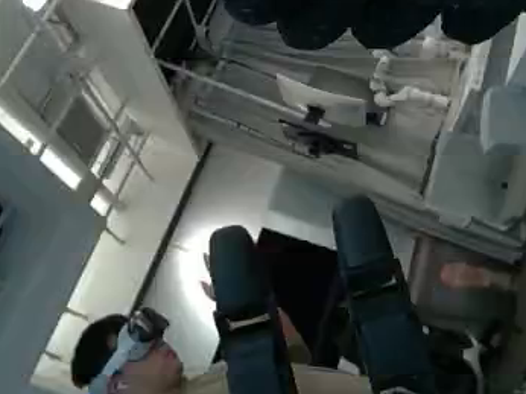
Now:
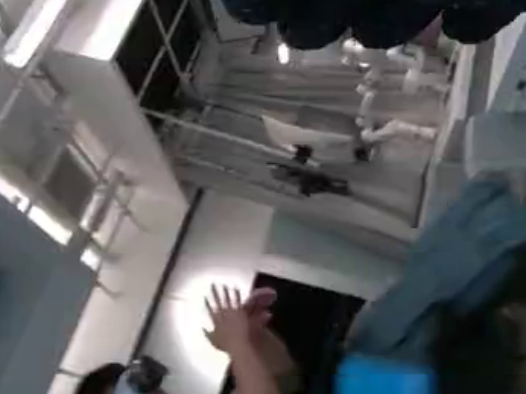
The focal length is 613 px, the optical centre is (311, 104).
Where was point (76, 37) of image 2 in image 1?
out of view
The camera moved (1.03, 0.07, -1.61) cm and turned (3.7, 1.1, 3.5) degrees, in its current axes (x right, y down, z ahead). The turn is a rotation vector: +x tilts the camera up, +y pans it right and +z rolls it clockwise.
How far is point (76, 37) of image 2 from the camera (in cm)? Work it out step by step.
Match in image 1: out of view, so can't triangulate
Estimated depth ≈ 324.9 cm
